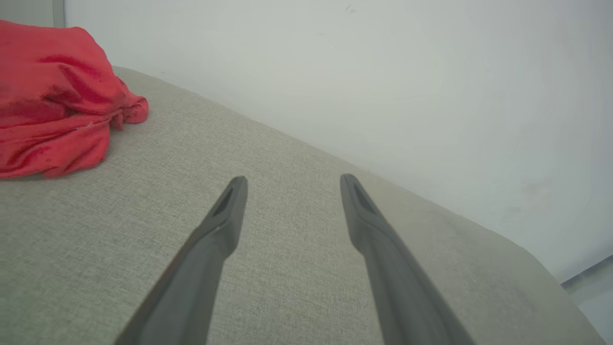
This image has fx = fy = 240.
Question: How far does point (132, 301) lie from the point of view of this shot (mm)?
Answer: about 161 millimetres

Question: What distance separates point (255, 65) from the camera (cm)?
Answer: about 58.7 centimetres

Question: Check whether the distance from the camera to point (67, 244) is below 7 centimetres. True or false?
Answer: false

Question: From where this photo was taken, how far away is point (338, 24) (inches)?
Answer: about 20.7 inches

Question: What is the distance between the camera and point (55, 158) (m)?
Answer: about 0.192 metres

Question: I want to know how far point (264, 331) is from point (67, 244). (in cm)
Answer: about 16.5 centimetres

